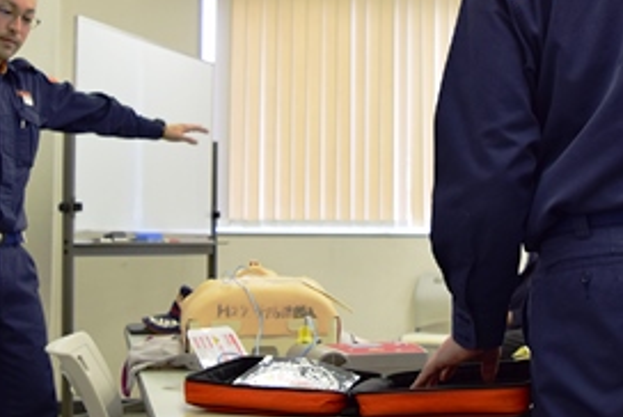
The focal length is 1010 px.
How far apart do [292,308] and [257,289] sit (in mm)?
97

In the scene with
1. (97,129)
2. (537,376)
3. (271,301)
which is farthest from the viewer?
(97,129)

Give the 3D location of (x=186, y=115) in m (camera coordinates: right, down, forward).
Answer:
(-0.71, -0.53, 5.86)

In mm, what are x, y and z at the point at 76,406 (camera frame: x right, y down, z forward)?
(-1234, 1048, 5539)

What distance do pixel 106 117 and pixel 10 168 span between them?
20.3 inches

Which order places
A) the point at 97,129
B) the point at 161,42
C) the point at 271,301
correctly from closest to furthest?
the point at 271,301, the point at 97,129, the point at 161,42

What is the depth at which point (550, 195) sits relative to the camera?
1.31 metres

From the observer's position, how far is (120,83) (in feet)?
17.6

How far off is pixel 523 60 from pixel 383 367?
0.86m

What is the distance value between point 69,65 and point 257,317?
13.4 ft

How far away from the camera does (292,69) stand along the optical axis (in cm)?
665

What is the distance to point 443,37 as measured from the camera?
6.91 m

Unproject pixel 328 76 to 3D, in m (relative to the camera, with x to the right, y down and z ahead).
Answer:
(0.12, -0.87, 6.69)

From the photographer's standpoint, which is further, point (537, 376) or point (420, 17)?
point (420, 17)

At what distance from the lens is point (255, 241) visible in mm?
6531

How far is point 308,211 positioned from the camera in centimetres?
667

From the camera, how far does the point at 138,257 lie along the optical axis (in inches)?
249

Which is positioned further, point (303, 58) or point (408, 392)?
point (303, 58)

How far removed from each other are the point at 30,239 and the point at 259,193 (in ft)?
4.87

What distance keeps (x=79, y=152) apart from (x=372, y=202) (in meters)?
2.26

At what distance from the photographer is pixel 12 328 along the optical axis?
2.91 meters

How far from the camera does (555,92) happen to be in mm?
1354

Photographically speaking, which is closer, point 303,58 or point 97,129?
point 97,129
